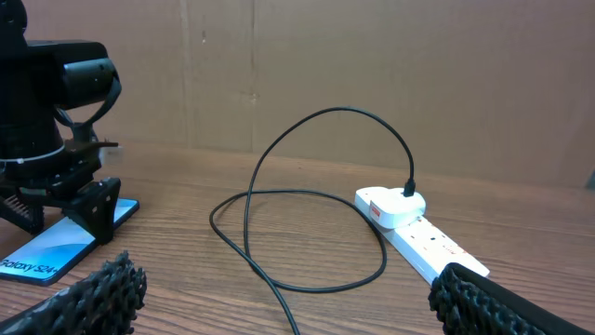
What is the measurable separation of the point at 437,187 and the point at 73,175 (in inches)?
21.63

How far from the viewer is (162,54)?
0.60 m

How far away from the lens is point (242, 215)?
0.44 metres

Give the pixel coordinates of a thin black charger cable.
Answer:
(340, 109)

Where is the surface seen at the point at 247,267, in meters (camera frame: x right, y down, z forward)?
(-0.055, 0.117, 0.350)

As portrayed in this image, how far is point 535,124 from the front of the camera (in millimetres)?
546

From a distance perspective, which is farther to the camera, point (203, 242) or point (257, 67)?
point (257, 67)

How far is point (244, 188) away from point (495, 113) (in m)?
0.47

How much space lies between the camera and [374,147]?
0.61m

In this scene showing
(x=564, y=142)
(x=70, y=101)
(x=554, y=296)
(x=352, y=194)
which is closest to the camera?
(x=70, y=101)

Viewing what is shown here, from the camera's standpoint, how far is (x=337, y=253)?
1.241 feet

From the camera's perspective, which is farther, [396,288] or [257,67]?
[257,67]

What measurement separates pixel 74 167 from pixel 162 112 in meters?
0.35

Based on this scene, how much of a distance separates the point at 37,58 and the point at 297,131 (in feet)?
1.39

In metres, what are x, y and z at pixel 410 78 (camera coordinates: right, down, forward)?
(0.212, -0.161, 0.550)

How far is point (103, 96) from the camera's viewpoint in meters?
0.33

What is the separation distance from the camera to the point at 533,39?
1.625 feet

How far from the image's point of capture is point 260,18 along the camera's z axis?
54.9cm
